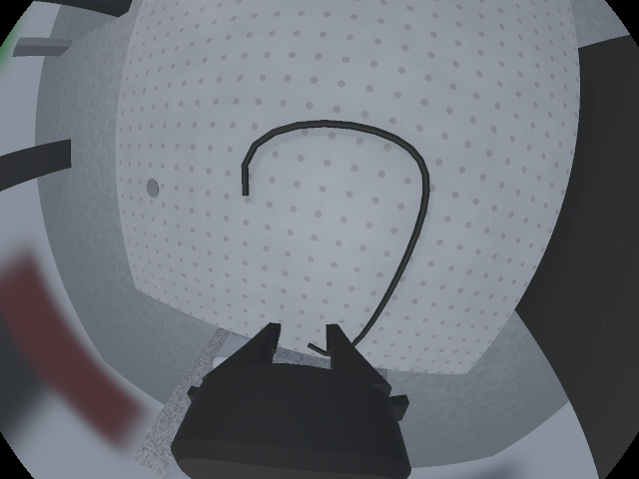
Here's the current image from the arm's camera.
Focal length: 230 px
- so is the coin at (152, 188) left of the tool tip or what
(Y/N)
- Y.
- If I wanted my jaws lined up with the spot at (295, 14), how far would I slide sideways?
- 12 millimetres left.
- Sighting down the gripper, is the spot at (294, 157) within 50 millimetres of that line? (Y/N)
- N.
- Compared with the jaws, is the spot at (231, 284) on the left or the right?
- Left.
